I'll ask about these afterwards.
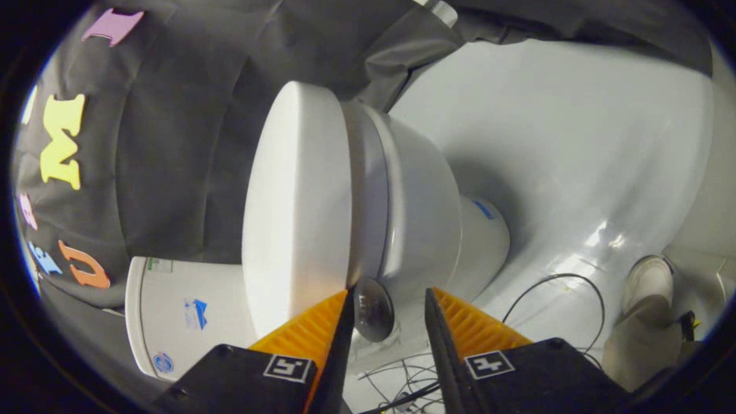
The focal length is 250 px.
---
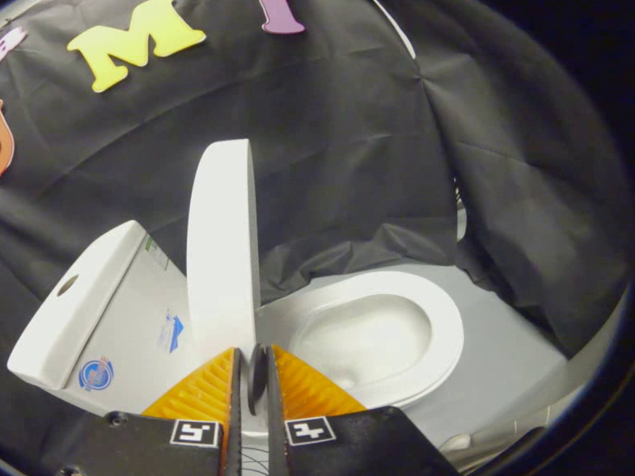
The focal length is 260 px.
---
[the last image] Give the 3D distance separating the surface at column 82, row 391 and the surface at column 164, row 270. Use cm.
Roughly 31.8 centimeters.
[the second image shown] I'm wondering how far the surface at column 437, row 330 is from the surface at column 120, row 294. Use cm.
Roughly 50.7 centimeters.
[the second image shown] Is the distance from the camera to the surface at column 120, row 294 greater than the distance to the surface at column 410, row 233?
No.
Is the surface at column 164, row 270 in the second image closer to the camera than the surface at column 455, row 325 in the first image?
No.
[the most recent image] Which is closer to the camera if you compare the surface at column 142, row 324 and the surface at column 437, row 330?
The surface at column 142, row 324.
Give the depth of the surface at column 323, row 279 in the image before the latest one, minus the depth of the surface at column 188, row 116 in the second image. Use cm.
-46.4 centimeters.
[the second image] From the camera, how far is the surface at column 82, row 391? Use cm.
Roughly 13.6 centimeters.
